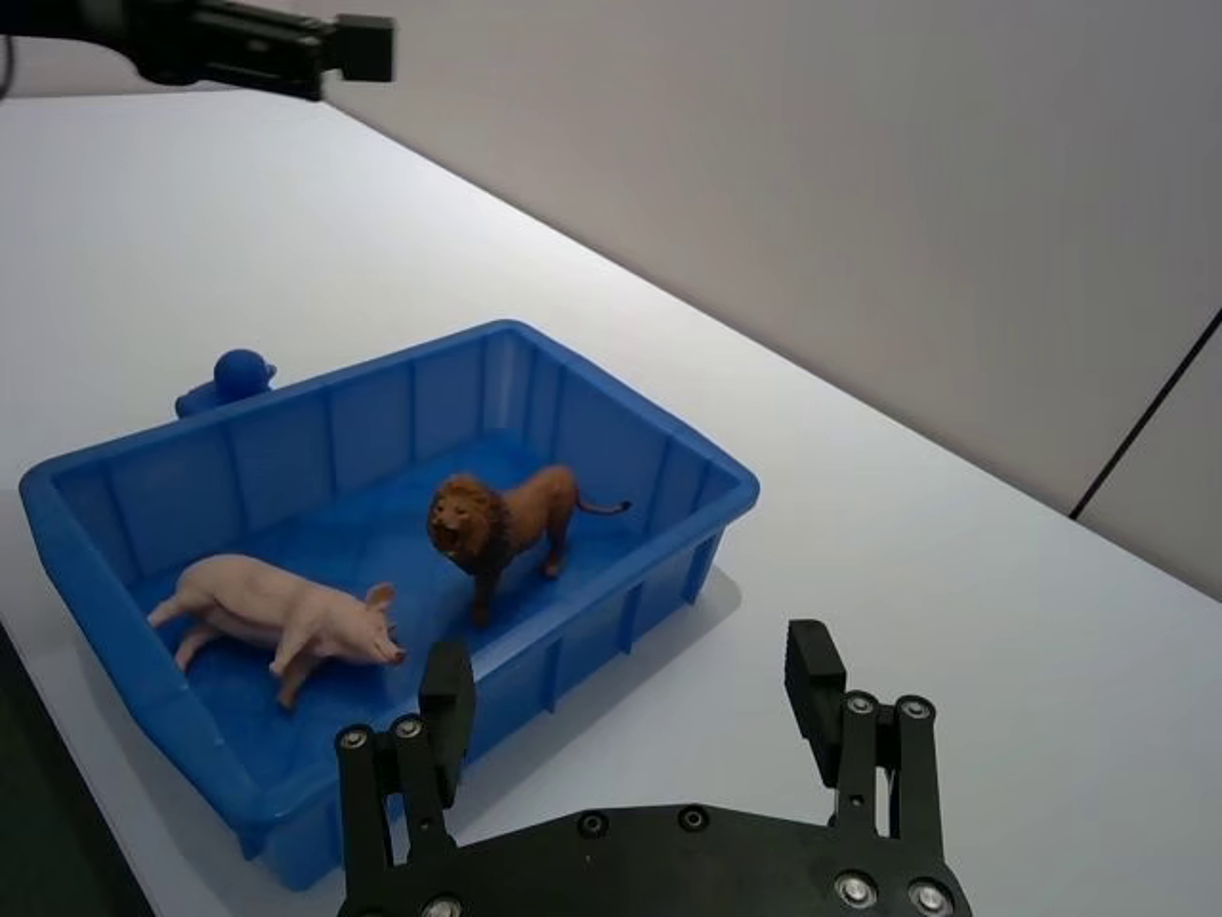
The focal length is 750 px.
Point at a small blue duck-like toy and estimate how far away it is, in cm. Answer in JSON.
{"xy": [243, 373], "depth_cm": 39.7}
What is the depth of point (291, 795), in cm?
20.0
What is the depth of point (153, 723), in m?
0.212
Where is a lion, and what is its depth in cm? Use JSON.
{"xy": [482, 526], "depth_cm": 29.8}
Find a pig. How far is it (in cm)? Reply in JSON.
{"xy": [239, 597], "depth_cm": 28.7}
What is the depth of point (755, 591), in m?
0.386
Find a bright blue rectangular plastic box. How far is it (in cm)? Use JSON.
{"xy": [312, 476], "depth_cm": 36.3}
